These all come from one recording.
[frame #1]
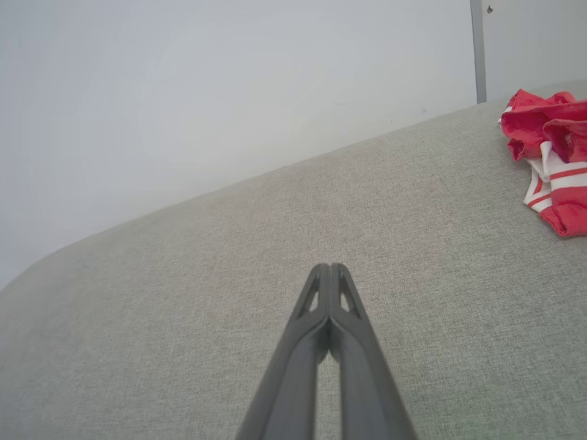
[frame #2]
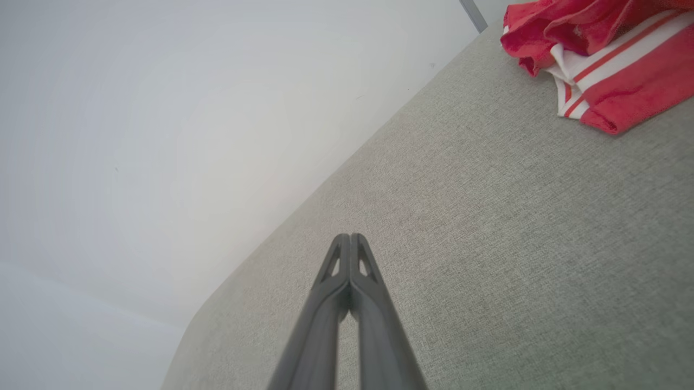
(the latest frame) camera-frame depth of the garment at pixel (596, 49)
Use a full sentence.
Seen from the camera, the garment at pixel (596, 49) lies at a depth of 15.5 cm.
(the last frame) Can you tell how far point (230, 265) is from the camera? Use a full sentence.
Relative to the camera, point (230, 265) sits at a depth of 81.1 cm.
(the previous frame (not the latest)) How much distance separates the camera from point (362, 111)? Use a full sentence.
Point (362, 111) has a depth from the camera of 57.7 cm.
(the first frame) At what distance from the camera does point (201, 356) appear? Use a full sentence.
The range from the camera to point (201, 356) is 22.7 cm.
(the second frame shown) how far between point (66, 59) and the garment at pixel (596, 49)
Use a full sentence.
Taking depth into account, point (66, 59) and the garment at pixel (596, 49) are 72.3 cm apart.
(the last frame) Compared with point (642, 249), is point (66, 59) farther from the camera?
yes
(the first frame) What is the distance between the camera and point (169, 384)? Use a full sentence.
The picture puts point (169, 384) at a depth of 22.1 cm.
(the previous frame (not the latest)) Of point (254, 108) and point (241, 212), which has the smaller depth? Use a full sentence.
Measured from the camera, the closer of point (254, 108) and point (241, 212) is point (241, 212).
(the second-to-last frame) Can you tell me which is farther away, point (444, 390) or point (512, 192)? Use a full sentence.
For point (444, 390) versus point (512, 192), the deeper object is point (512, 192).
